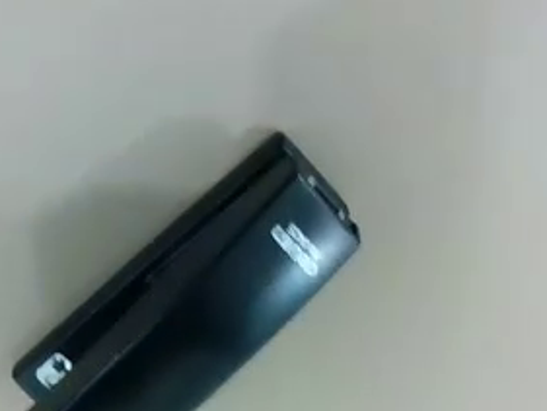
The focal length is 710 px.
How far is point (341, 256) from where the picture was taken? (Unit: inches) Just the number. 7.3
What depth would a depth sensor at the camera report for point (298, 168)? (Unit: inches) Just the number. 7.2
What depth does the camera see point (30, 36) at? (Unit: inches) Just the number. 7.3
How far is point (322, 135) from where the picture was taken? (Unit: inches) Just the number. 8.2
